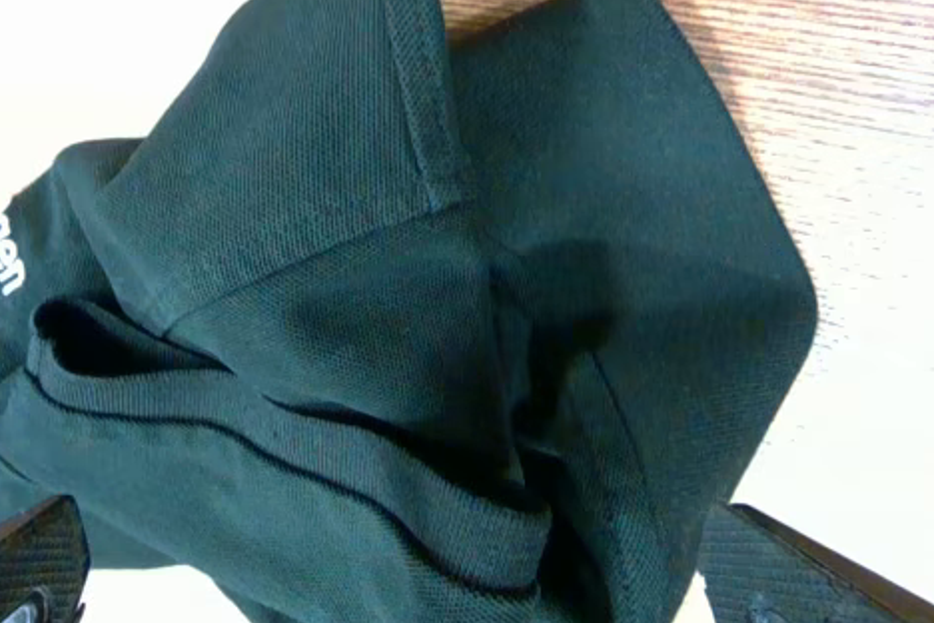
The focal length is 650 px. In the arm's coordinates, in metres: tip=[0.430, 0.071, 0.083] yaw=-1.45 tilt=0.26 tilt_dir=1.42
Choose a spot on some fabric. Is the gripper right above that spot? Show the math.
Fabric: pixel (380, 326)
Where the gripper would land: (464, 381)
Error right in the image ≈ -0.017 m
Error up in the image ≈ 0.013 m
Image right, in the arm's axes = (cos(yaw), sin(yaw)) = (cos(-1.45), sin(-1.45)) = (0.121, -0.993)
Image up, in the arm's axes = (-sin(yaw), cos(yaw)) = (0.993, 0.121)
Move = error right × image right + error up × image up = -0.017 × (0.121, -0.993) + 0.013 × (0.993, 0.121) = (0.011, 0.018) m
Target = tip + move = (0.430, 0.071) + (0.011, 0.018) = (0.441, 0.089) m
Distance to move = √(0.011² + 0.018²) = 0.021 m
Lined up (within 0.02 m)? 0.021 ≥ 0.02, so no
